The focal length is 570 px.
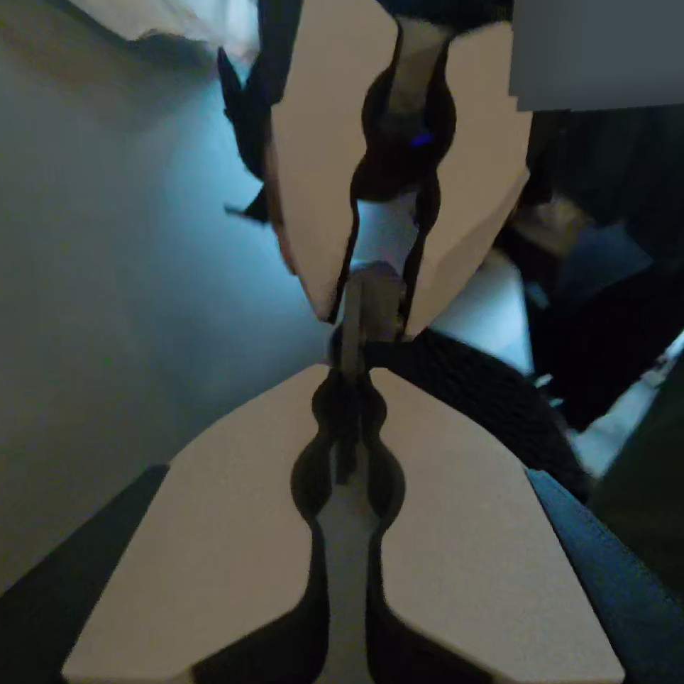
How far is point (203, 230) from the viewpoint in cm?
34.8

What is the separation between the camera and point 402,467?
0.305 feet

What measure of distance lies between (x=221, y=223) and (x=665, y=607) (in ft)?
1.104

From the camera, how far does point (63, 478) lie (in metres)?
0.189

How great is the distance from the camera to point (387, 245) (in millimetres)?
481

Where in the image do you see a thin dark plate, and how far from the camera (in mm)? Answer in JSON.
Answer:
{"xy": [348, 360], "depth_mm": 129}

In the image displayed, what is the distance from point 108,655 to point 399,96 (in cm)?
19.4

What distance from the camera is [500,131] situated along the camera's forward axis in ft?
0.527

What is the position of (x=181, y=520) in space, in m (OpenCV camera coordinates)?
(-0.023, 0.027, 0.081)

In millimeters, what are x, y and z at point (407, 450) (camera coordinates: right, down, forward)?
(12, 20, 97)

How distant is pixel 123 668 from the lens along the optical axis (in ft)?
0.197

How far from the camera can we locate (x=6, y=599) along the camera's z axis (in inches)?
2.70

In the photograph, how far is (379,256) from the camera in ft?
1.499
